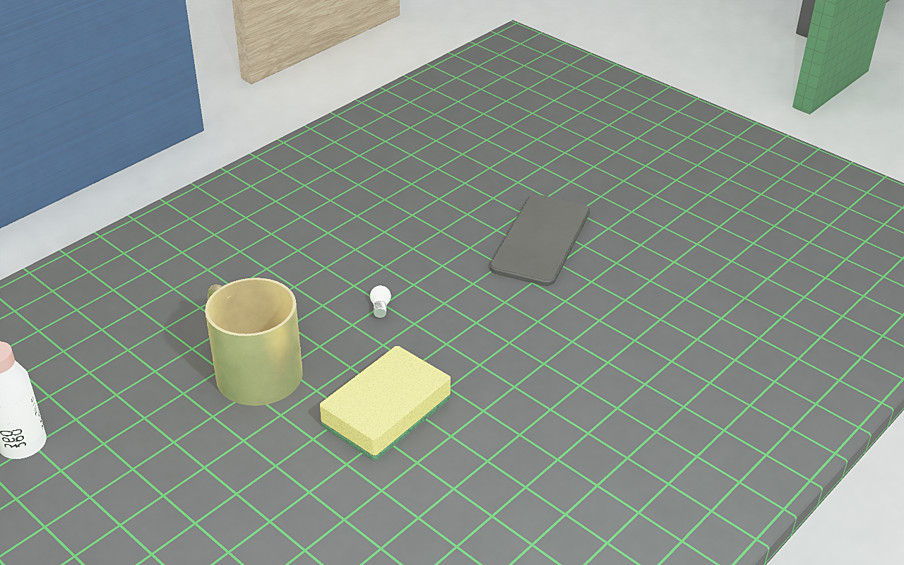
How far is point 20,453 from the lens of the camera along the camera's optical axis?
1.12m

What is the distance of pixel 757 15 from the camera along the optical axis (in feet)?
11.05

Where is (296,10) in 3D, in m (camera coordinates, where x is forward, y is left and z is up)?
(3.041, 0.397, 0.697)

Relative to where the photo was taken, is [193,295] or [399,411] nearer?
[399,411]

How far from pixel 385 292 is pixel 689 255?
36.1cm

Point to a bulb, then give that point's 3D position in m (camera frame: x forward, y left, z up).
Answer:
[380,300], at (1.278, 0.077, -0.019)

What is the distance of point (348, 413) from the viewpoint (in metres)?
1.13

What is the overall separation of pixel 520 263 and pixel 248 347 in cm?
35.7

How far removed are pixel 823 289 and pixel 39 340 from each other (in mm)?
854

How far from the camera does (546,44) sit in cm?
177.2

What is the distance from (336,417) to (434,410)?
4.03 inches

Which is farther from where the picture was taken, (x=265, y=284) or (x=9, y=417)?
(x=265, y=284)

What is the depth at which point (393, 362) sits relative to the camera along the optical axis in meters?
1.18

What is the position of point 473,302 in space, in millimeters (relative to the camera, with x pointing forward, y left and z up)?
(1304, -24, -22)

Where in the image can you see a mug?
(257, 355)

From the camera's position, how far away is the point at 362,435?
1.11m

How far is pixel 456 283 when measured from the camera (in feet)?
4.36

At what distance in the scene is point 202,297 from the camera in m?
1.31

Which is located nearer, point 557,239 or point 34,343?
point 34,343
